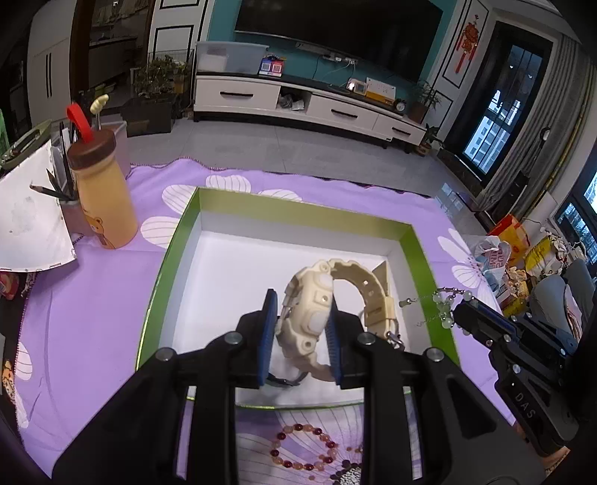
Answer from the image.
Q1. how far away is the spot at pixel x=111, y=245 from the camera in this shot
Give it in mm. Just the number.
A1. 220

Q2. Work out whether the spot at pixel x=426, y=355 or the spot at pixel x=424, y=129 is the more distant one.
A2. spot at pixel x=424, y=129

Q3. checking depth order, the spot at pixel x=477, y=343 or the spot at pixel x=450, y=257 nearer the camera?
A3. spot at pixel x=477, y=343

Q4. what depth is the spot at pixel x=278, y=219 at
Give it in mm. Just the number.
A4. 271

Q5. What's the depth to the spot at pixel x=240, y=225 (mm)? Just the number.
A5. 276

